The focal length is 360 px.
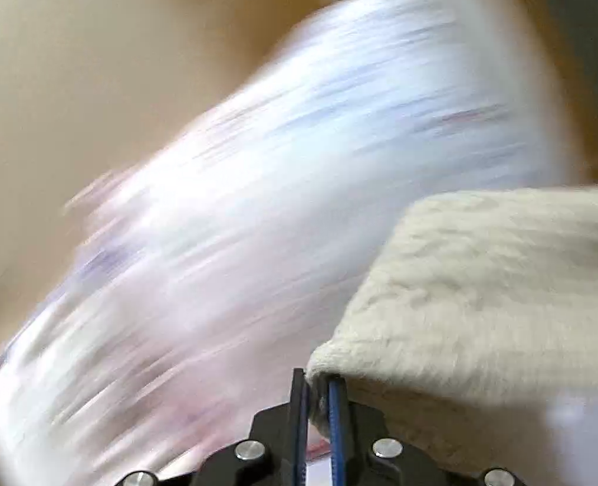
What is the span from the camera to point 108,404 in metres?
0.334

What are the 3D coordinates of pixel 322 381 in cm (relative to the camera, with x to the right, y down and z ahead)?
(0.7, 4.2, 10.6)

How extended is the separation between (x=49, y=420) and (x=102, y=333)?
0.152 m

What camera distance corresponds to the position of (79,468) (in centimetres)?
33.1

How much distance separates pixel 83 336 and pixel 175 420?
0.140m

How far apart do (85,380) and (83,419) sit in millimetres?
50

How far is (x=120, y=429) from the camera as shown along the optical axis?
33.4 centimetres

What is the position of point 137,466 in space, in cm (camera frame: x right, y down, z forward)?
(-19.1, 24.7, 33.2)

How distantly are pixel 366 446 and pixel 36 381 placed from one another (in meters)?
0.452

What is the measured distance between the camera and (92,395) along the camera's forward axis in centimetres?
33.3

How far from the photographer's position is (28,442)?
0.343 m

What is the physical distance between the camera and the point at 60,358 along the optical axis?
1.115ft

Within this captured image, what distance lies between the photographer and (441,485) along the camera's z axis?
0.184ft

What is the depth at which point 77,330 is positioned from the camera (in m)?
0.345

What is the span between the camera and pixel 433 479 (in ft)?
0.191

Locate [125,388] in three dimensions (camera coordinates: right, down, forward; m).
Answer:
(-0.191, 0.151, 0.342)
